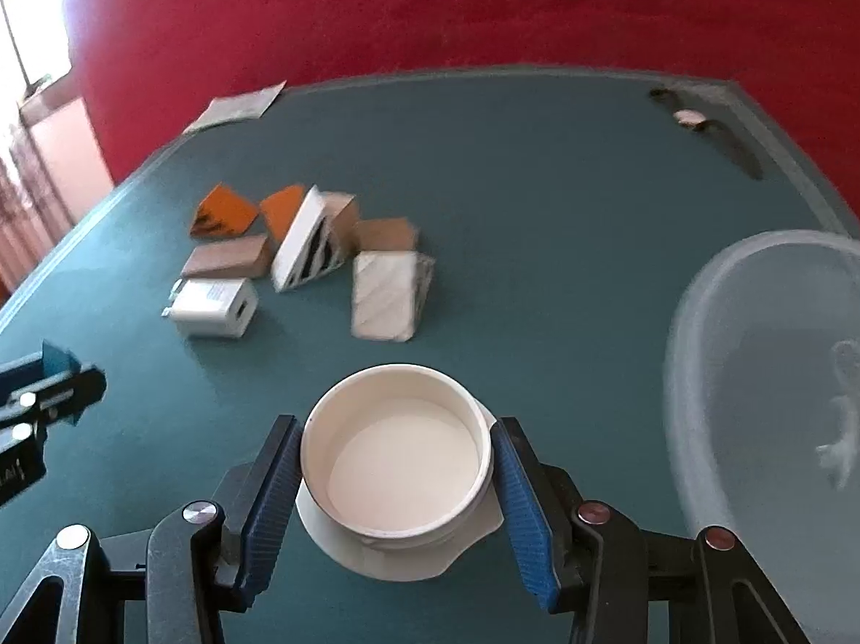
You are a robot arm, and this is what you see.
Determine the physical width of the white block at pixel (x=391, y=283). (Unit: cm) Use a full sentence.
The physical width of the white block at pixel (x=391, y=283) comes out to 3.7 cm.
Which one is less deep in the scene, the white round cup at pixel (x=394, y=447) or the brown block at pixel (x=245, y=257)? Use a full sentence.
Measured from the camera, the closer of the white round cup at pixel (x=394, y=447) and the brown block at pixel (x=245, y=257) is the white round cup.
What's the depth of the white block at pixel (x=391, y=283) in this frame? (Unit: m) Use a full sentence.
Seen from the camera, the white block at pixel (x=391, y=283) lies at a depth of 0.226 m.
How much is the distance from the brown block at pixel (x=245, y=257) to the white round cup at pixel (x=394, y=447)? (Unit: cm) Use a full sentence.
distance from the brown block at pixel (x=245, y=257) to the white round cup at pixel (x=394, y=447) is roughly 19.7 cm
